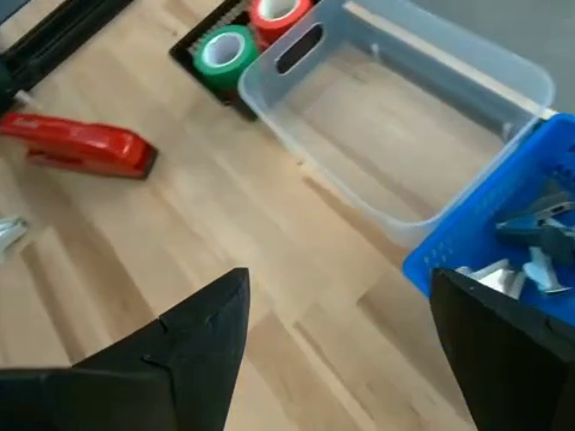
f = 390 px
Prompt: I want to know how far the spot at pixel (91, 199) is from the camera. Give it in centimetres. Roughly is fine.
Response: ~43 centimetres

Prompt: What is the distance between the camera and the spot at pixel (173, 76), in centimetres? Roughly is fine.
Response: ~47 centimetres

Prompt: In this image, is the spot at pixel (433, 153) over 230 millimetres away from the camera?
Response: yes

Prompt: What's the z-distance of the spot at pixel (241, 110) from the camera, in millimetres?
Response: ~390 millimetres

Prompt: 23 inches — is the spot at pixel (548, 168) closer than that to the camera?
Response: yes

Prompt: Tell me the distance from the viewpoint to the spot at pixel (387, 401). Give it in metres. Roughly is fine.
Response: ~0.27 metres

